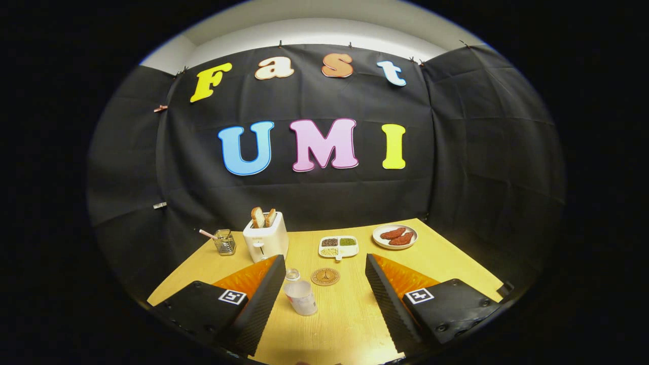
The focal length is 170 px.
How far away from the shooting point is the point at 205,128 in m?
0.679

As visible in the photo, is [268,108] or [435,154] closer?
[268,108]

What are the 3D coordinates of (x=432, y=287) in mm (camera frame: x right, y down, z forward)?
(62, 67, 67)

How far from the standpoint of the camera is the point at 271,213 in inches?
22.91

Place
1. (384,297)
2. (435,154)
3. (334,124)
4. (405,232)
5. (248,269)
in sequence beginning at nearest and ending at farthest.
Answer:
(384,297) → (248,269) → (405,232) → (334,124) → (435,154)

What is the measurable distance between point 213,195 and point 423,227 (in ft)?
3.675

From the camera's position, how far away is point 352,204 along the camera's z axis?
35.48 inches

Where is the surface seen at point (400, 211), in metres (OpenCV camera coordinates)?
(0.459, 0.164, 0.982)

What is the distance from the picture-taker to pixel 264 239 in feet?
1.524

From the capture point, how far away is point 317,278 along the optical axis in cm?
43.9

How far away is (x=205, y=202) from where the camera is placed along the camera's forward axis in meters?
0.745

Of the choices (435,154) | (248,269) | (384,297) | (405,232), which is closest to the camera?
(384,297)

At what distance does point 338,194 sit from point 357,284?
551mm

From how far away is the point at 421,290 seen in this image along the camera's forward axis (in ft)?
0.219

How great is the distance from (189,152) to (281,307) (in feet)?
3.180

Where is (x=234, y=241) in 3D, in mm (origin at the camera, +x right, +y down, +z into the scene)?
(-416, 266, 618)

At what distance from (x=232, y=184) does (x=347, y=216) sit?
0.648m

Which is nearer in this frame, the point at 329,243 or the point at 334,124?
the point at 329,243

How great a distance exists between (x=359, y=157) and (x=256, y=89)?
732mm

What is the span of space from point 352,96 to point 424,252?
95.4cm

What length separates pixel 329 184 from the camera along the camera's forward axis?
0.858 m

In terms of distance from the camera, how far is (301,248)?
62.8 cm

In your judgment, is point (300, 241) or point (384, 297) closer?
point (384, 297)
